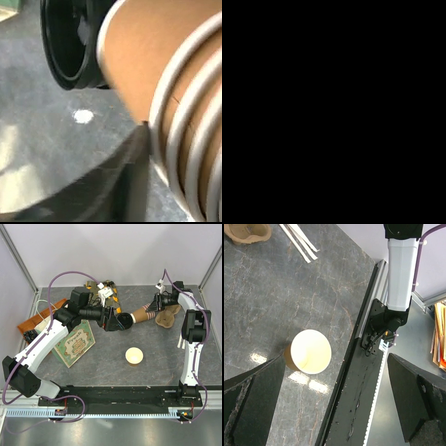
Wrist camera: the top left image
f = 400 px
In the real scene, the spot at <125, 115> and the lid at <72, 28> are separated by 8 cm, point to point.
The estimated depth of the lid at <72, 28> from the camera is 28 cm.
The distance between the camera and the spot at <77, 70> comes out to 27 cm.
